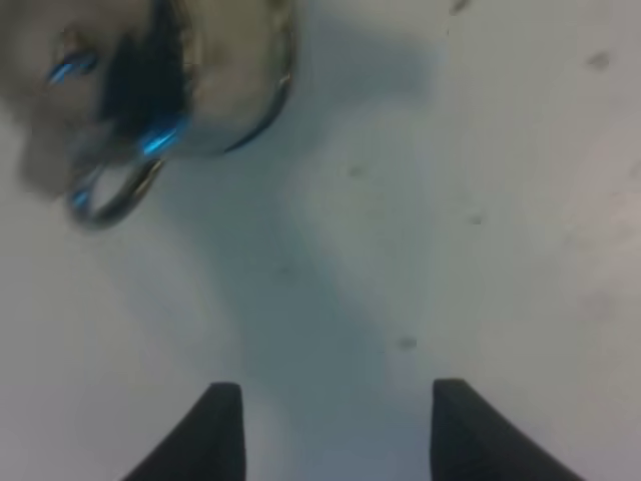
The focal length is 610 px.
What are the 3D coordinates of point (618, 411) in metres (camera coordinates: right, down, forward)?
(0.149, 0.087, 0.307)

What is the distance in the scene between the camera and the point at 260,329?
339 mm

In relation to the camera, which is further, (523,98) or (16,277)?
(16,277)

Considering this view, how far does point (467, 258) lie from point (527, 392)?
8.0 centimetres

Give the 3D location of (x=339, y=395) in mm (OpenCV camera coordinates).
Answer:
(11, 88, 341)

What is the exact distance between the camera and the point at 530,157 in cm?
27.4

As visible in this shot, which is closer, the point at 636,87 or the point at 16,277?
the point at 636,87

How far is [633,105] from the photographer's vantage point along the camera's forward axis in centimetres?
25.8

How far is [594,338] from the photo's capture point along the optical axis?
29.7cm

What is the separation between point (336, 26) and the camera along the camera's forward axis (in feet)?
0.90

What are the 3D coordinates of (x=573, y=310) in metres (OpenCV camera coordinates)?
(0.122, 0.035, 0.294)

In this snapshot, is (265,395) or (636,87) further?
(265,395)

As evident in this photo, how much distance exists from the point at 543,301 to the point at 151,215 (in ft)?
0.68

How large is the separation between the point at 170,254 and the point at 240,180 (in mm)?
62

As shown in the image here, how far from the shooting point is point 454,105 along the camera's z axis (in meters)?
0.27

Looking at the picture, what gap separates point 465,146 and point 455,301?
0.08 metres

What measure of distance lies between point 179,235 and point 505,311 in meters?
0.17

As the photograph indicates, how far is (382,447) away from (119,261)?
0.597 feet

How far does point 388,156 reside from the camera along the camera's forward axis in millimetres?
289

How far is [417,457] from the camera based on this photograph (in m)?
0.34

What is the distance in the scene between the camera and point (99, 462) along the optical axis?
0.41m
